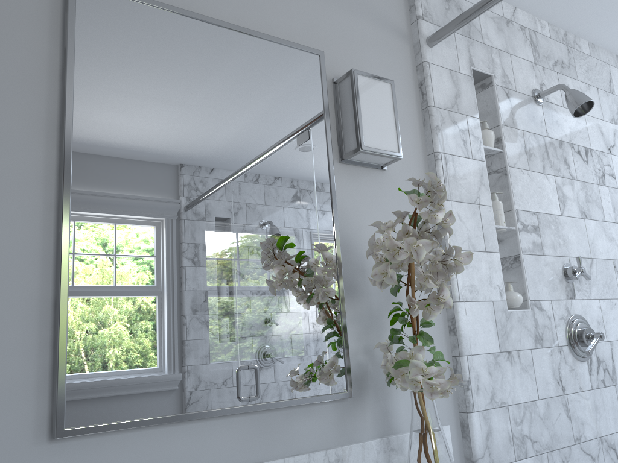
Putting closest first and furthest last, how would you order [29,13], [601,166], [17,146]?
[17,146] → [29,13] → [601,166]

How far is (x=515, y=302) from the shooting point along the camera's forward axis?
4.46m

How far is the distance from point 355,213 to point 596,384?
3318 mm

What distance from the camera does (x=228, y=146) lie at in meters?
1.32

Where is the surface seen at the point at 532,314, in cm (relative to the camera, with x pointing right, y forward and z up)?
(182, 435, -67)

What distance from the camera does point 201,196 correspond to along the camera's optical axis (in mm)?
1251

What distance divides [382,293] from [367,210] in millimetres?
247

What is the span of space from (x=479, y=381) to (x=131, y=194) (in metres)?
3.76

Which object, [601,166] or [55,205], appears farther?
[601,166]

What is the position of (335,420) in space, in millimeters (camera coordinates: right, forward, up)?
(68, 1351, -478)

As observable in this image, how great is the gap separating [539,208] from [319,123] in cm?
389

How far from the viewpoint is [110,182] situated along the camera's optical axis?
1.14 meters

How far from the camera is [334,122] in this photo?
1.57 metres

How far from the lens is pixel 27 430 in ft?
3.22

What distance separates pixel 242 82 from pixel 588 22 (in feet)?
17.3

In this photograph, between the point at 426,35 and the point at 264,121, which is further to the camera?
the point at 426,35

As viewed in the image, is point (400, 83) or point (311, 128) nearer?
point (311, 128)

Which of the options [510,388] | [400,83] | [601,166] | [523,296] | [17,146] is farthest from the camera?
[601,166]

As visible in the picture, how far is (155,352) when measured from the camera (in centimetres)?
111

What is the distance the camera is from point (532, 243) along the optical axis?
467 cm

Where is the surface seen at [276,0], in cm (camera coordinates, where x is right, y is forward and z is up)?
(-9, 155, 67)

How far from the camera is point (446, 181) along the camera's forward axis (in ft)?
5.67

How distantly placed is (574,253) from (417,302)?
3819mm
